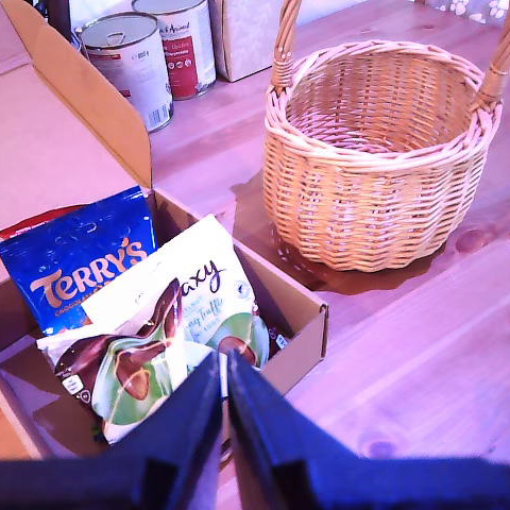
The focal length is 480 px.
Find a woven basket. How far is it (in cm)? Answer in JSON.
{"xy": [383, 126], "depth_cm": 51.5}
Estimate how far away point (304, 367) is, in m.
0.34
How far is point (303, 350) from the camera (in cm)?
32.7
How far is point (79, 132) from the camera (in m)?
0.46
